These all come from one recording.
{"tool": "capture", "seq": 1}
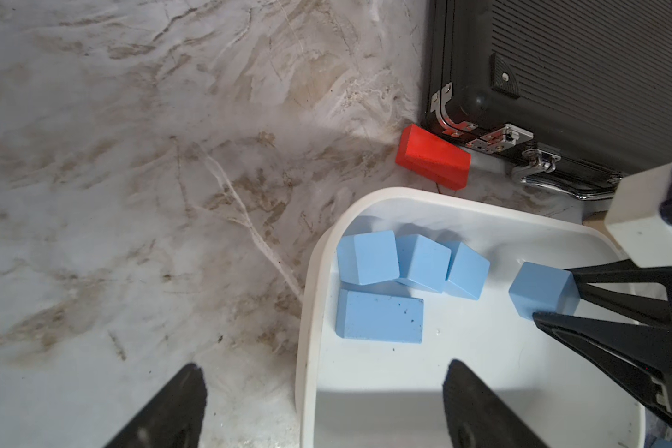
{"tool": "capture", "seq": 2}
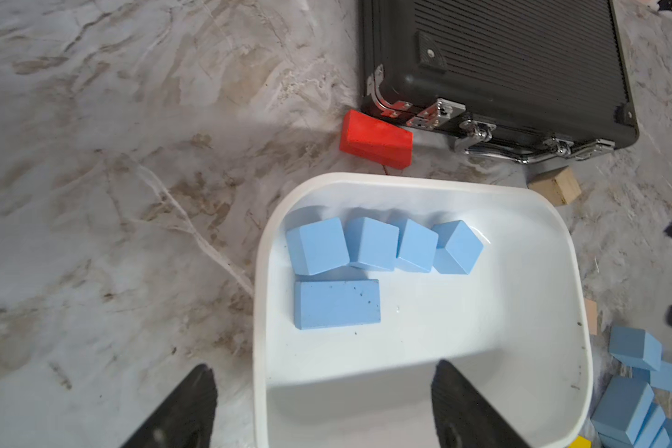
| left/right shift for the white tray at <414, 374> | right 2.7 inches |
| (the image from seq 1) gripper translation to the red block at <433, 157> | right 3.4 inches, then up 0.2 inches, then forward 6.7 inches |
